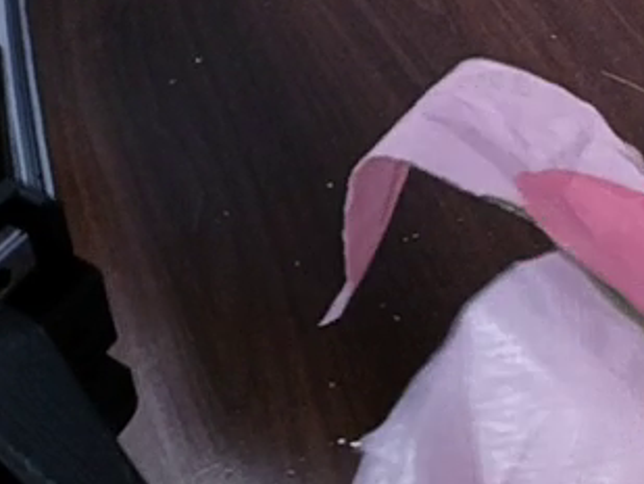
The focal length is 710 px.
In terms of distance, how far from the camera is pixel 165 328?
0.38 m

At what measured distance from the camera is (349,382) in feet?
1.13

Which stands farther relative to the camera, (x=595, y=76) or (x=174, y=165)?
(x=174, y=165)

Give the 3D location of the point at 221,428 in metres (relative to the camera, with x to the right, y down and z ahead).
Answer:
(-0.051, 0.095, 0.352)

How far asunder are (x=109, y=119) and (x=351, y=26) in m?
0.17

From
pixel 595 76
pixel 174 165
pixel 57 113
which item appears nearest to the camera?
pixel 595 76

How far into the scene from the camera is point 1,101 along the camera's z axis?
495 millimetres

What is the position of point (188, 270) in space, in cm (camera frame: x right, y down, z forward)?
(-7.5, 1.6, 39.5)

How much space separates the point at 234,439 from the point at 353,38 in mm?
250

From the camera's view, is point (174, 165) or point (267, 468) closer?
point (267, 468)

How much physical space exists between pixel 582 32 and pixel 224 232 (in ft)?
0.80

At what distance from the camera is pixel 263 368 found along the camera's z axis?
14.15 inches

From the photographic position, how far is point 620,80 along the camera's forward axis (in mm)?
371

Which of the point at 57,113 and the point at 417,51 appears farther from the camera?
the point at 57,113

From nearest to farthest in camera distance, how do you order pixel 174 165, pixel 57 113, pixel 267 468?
1. pixel 267 468
2. pixel 174 165
3. pixel 57 113

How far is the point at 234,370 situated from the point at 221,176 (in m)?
0.12

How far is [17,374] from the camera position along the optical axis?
107 mm

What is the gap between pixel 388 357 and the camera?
34.4 cm

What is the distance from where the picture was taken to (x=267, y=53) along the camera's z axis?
445 millimetres

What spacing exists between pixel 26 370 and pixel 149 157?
341 millimetres

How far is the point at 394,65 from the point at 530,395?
33.6cm

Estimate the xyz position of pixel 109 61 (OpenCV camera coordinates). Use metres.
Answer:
(-0.153, -0.131, 0.485)

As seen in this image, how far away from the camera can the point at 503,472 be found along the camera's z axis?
0.326 ft
